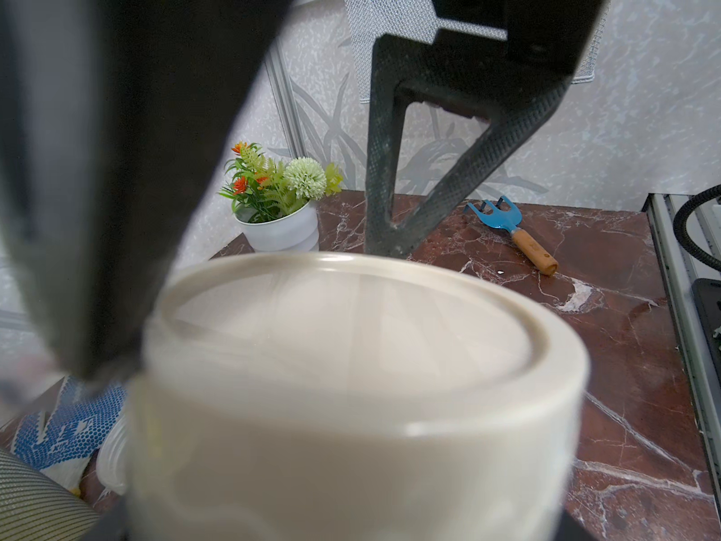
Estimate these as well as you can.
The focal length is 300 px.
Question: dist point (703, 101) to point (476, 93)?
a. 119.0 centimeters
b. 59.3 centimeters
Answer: b

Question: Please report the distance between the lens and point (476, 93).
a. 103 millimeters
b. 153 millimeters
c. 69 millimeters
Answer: a

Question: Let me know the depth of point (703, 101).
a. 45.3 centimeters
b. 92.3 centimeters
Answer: a

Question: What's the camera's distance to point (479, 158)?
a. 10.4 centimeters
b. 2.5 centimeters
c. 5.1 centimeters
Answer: a

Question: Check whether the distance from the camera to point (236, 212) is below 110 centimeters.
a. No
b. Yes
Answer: b

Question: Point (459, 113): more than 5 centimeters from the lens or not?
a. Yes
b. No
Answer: a

